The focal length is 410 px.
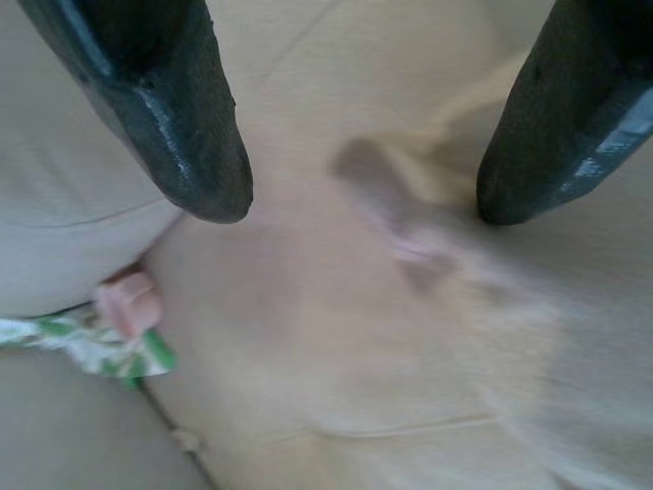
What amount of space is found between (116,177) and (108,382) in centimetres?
42.6

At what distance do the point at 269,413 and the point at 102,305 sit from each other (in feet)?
0.731

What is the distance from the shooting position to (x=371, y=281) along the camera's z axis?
0.877 ft

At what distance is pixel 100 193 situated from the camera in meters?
0.286

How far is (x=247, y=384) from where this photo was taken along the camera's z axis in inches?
16.45

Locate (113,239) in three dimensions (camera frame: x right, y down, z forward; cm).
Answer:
(-17.7, -1.1, 34.3)

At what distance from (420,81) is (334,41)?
57 mm

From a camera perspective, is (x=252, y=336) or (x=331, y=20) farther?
(x=252, y=336)

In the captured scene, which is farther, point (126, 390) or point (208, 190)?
point (126, 390)

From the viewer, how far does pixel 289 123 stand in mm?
259

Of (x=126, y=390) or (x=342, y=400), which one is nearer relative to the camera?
(x=342, y=400)

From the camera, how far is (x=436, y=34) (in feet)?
0.644

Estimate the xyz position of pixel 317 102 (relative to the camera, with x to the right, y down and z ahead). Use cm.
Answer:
(-0.5, -8.8, 24.3)

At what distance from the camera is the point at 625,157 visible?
0.067m

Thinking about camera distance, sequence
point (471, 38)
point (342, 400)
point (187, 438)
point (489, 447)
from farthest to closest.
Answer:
point (187, 438), point (342, 400), point (489, 447), point (471, 38)

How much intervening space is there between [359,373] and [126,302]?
0.845 feet

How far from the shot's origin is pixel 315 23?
0.229 meters

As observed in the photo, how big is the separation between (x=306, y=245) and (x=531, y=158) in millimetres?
219

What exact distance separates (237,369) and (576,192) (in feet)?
1.275

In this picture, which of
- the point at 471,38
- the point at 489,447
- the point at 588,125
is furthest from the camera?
the point at 489,447

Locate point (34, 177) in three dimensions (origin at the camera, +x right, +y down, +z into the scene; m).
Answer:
(-0.183, -0.047, 0.256)

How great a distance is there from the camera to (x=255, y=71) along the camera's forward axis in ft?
0.857

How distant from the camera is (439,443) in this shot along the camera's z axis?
0.964 feet
